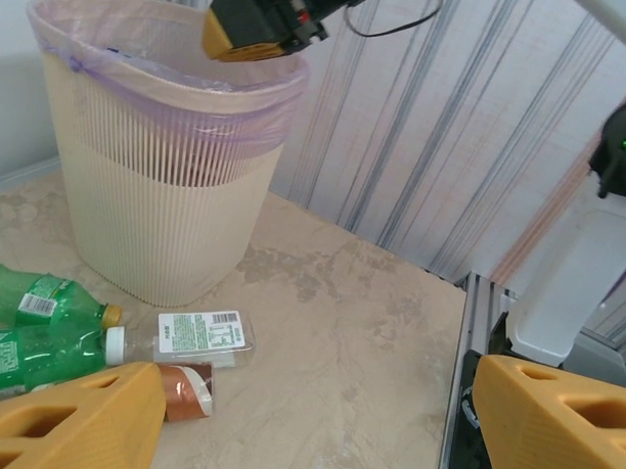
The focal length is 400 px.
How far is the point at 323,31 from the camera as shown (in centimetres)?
35.3

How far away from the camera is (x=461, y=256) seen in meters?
0.775

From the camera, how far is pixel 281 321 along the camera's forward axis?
0.551m

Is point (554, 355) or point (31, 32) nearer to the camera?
point (554, 355)

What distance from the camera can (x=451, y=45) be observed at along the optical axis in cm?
61.7

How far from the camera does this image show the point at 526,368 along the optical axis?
0.083m

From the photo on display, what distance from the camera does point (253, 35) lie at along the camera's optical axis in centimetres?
31.0

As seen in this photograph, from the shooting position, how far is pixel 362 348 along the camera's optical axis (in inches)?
21.82

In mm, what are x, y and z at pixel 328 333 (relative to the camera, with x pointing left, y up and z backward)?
(-22, -138, -558)

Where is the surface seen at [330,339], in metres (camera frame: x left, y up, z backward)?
(-0.025, -0.145, -0.550)

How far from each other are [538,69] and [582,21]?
0.074 metres

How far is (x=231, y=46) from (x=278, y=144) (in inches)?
5.95

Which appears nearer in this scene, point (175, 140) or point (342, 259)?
point (175, 140)

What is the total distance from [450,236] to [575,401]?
0.727 metres

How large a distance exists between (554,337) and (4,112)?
2.755 ft

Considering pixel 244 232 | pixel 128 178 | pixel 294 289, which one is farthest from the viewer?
pixel 294 289

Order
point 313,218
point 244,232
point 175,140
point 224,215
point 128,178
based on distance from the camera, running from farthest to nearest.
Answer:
point 313,218
point 244,232
point 224,215
point 128,178
point 175,140

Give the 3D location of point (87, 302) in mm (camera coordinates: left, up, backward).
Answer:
(251, -76, -440)

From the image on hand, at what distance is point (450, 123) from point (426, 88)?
0.071 m

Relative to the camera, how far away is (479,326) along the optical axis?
662 mm

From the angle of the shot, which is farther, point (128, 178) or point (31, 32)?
point (31, 32)

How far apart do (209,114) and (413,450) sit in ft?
1.396

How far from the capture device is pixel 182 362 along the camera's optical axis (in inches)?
16.68
